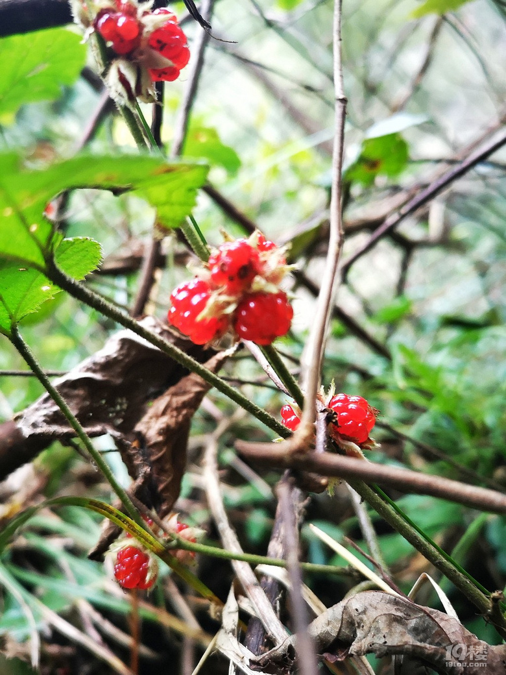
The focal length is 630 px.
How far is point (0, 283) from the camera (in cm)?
13.3
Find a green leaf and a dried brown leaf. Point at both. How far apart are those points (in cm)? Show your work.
Green leaf: at (379, 159), depth ~ 27.6 cm
Dried brown leaf: at (172, 433), depth ~ 16.5 cm
Gap across the image ~ 12.7 cm
Depth gap = 27.6 - 16.5 = 11.1 cm
Distance = sqrt(gap across the image**2 + depth gap**2) = sqrt(12.7**2 + 11.1**2) = 16.9 cm
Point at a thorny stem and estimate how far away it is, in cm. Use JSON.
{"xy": [163, 346], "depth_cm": 12.3}
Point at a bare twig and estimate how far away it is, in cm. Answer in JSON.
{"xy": [234, 542], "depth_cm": 17.4}
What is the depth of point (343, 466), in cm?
9.7
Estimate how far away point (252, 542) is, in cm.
24.7
